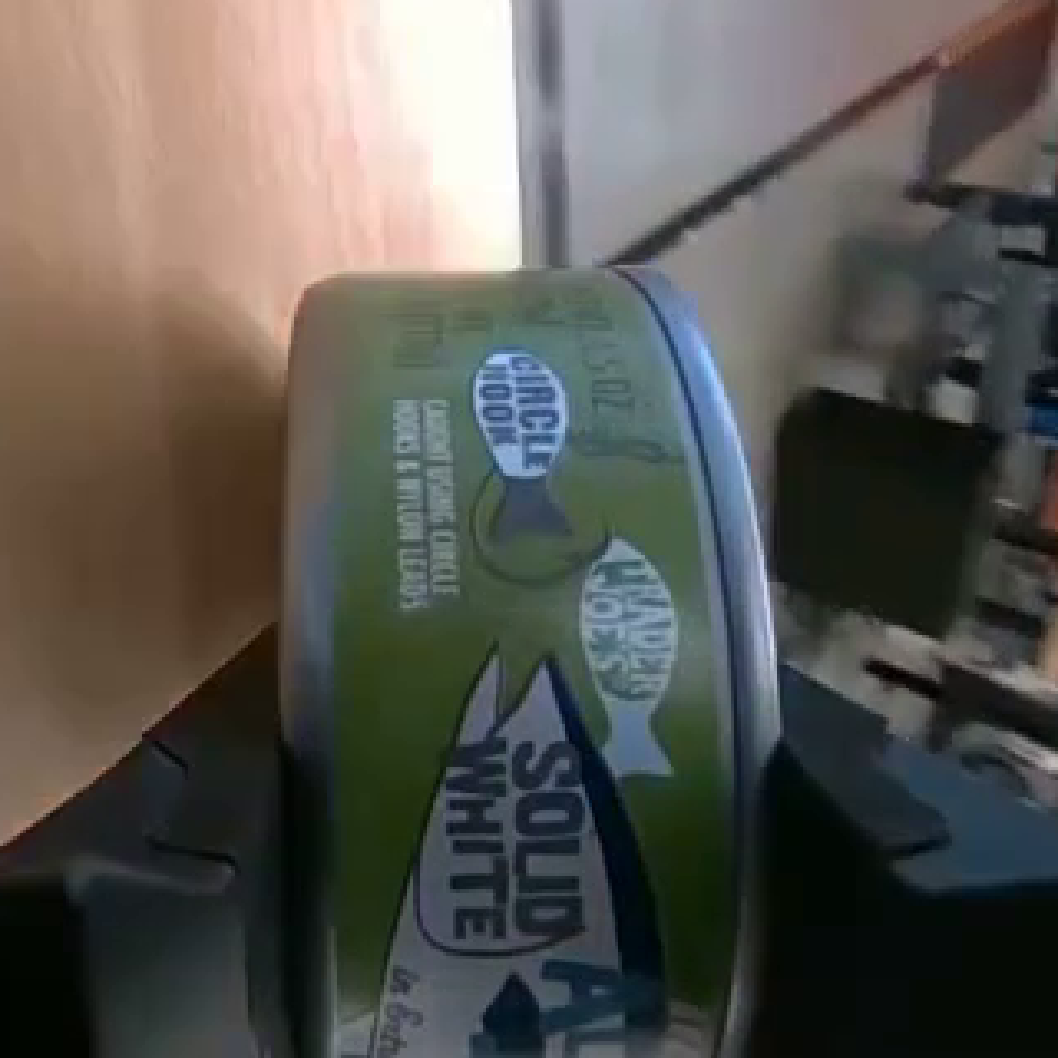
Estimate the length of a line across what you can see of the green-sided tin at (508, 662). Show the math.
Real span ≈ 3.5 cm
Edges: (282, 662), (772, 662)
Span in pixels = 772 − 282 = 490 px
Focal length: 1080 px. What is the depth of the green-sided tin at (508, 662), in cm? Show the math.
Distance from the camera = focal length × real span ÷ span in pixels = 1080 × 3.5 ÷ 490 = 7.7 cm
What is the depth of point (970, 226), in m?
3.318
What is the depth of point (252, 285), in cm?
13.5
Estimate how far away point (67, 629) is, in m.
0.128
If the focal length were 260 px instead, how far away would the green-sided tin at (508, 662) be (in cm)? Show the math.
Distance from the camera = focal length × real span ÷ span in pixels = 260 × 3.5 ÷ 490 = 1.9 cm
